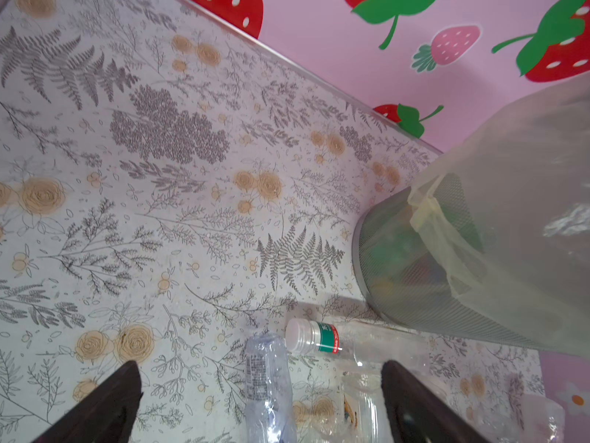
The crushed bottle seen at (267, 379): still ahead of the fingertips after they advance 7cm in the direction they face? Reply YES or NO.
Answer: YES.
